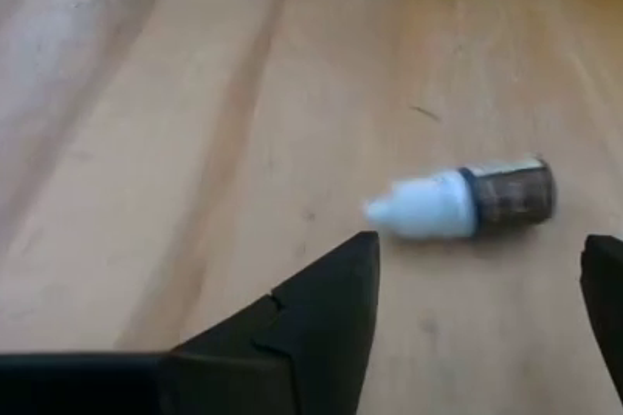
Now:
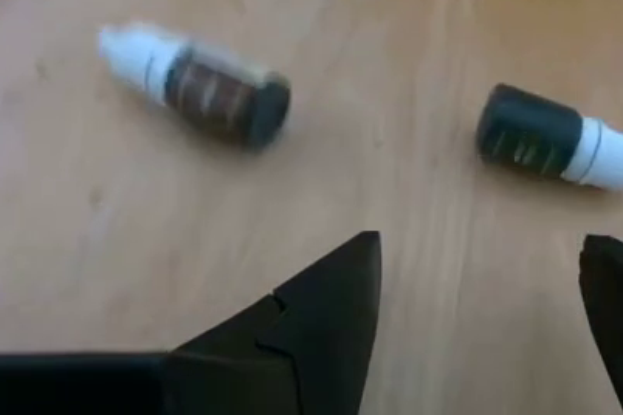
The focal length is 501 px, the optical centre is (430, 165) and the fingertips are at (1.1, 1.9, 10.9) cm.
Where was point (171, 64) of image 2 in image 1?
[464, 189]
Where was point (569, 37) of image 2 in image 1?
out of view
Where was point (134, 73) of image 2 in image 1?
[430, 218]
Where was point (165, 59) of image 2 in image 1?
[456, 187]
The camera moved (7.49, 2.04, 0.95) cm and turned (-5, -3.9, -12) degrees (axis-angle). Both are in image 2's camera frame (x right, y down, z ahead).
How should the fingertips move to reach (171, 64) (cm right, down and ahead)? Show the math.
Same point in image 1: (464, 189)
Lens distortion: small
Corrected for the turn = (464, 189) rotated by (5, 3.9, 12) degrees = (497, 156)
Parallax in x = 497 - 171 = 326 px
Pixels from centre = 497 - 430 = 67 px
Depth = (focal length · move right - pixels from centre · move ahead) / parallax = (501 · 7.49 - 67 · 0.95) / 326 = (3752.49 - 63.65) / 326 = 3688.84 / 326 = 11.3 cm
Right of the camera = (x - centre x) · depth / focal length = (171 - 430) · 11.3 / 501 = -5.8 cm
Down from the camera = (y - centre y) · depth / focal length = (64 - 165) · 11.3 / 501 = -2.3 cm
From the fingertips = (right, down, depth) - fingertips = (-5.8, -2.3, 11.3) - (1.1, 1.9, 10.9) = (-6.9, -4.2, 0.4) cm
Between the fingers? no
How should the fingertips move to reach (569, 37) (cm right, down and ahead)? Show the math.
Same point in image 1: out of view, so can't triangulate
Estimated depth ≈ 17.6 cm
Right of the camera = (x - centre x) · depth / focal length = (569 - 430) · 17.6 / 501 = 4.9 cm
Down from the camera = (y - centre y) · depth / focal length = (37 - 165) · 17.6 / 501 = -4.5 cm
From the fingertips = (right, down, depth) - fingertips = (4.9, -4.5, 17.6) - (1.1, 1.9, 10.9) = (3.8, -6.4, 6.7) cm
Between the fingers? no
